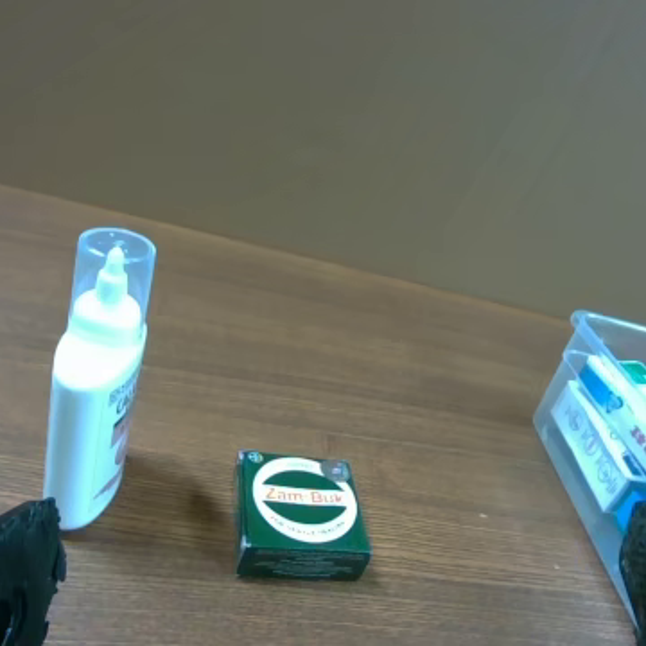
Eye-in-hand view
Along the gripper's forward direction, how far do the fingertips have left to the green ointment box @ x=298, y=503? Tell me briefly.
Looks like 0.154 metres.
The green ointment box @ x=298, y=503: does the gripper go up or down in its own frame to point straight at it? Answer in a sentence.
Shift down.
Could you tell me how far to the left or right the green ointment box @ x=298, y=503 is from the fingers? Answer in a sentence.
It comes to 0.024 metres left.
